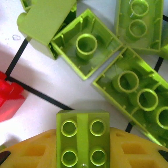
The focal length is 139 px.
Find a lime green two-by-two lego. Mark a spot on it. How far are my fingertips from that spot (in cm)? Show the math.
Where the fingertips would meet: pixel (82, 136), depth ≈ 9.3 cm
Lime green two-by-two lego: pixel (83, 138), depth ≈ 7.9 cm
Forward = object depth − fingertip depth = 7.9 − 9.3 = -1.4 cm
Right of the fingertips ≈ 0.0 cm
Down from the fingertips ≈ -0.4 cm
Total distance = √(forward² + right² + down²) = √((-1.4)² + 0.0² + (-0.4)²) = 1.5 cm
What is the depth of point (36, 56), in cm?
10.5
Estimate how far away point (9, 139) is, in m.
0.100
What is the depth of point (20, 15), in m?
0.076
